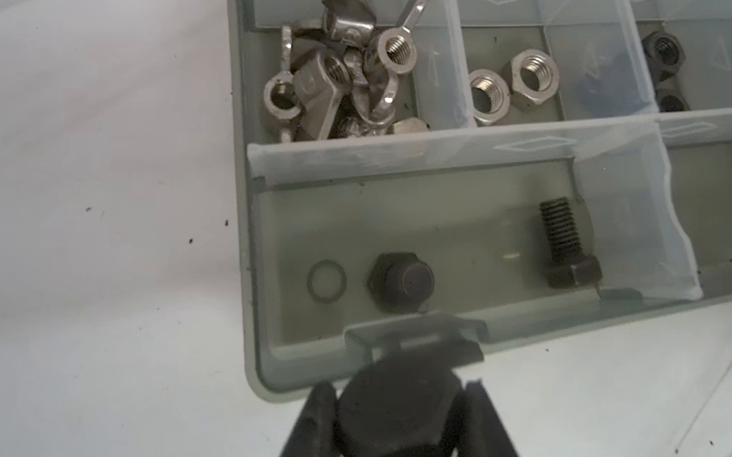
Taking the grey organizer box located at (252,241) as the reference, point (503,297) is farther away by 2.2 in.
The black screw located at (401,435) has a depth from the camera of 3.3 in.
The z-distance from the camera to point (553,23) is 8.5 in.
The distance from the grey organizer box located at (252,241) to the black screw located at (401,435) is 3.4 in.
Judging by eye, point (671,248) is 6.7 in from the camera.
Point (395,369) is at a depth of 3.8 in.
Between point (243,227) and point (343,228), the lens is nearest to point (243,227).
A straight line from point (553,23) to point (343,228) would be 5.4 in long.
